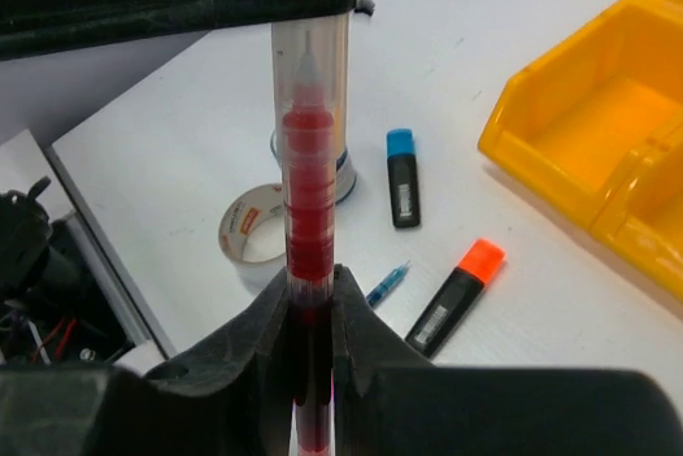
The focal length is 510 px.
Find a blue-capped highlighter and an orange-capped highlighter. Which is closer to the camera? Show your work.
Blue-capped highlighter: pixel (403, 174), depth: about 46.6 cm
Orange-capped highlighter: pixel (474, 272), depth: about 39.7 cm
Comparison: 39.7 < 46.6
Closer to the camera: orange-capped highlighter
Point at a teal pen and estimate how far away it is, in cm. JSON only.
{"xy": [399, 272], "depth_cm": 42.5}
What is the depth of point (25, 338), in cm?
48.4
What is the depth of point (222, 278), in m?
0.471
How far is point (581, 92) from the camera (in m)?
0.471
